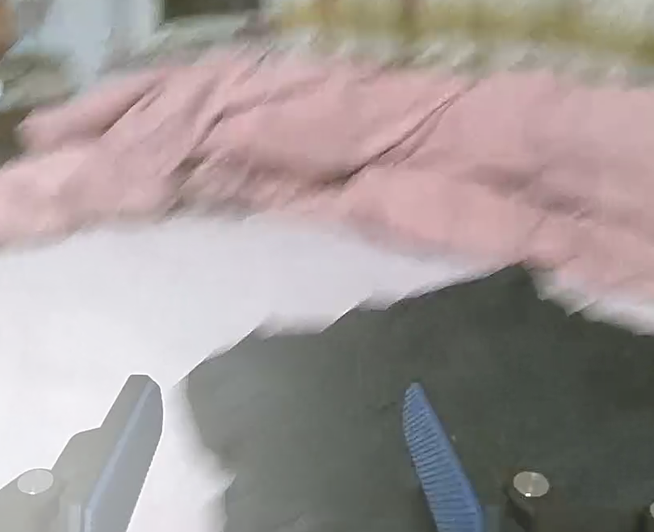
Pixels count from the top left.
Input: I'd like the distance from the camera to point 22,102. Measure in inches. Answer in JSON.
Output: {"answer_in": 49.9}
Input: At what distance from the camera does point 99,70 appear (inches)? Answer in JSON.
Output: {"answer_in": 57.3}
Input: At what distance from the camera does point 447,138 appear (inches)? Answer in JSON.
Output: {"answer_in": 26.2}
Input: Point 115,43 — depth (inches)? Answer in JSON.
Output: {"answer_in": 57.7}
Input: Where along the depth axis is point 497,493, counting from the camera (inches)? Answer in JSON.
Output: {"answer_in": 2.9}
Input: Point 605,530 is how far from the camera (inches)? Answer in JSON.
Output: {"answer_in": 2.5}
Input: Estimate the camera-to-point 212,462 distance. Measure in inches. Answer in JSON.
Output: {"answer_in": 11.6}
